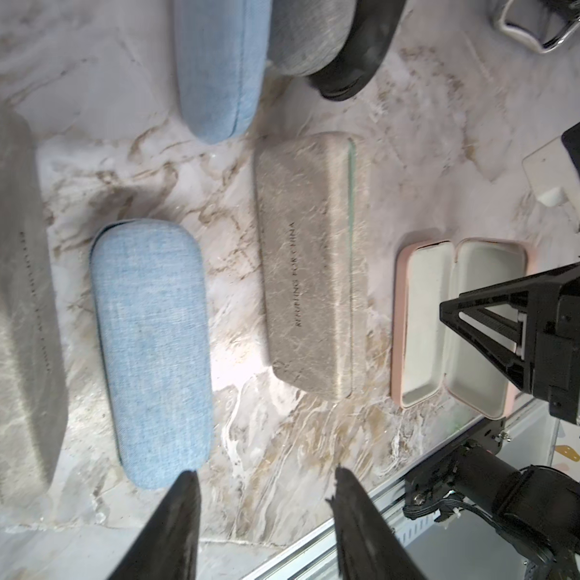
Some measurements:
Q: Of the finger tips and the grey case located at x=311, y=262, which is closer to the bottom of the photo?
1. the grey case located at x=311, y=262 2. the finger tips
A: 2.
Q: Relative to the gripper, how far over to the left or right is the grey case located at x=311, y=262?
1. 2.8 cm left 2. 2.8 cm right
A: 2.
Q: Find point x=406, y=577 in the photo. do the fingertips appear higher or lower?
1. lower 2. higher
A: 2.
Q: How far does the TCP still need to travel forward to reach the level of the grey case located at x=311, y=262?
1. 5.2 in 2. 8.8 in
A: 1.
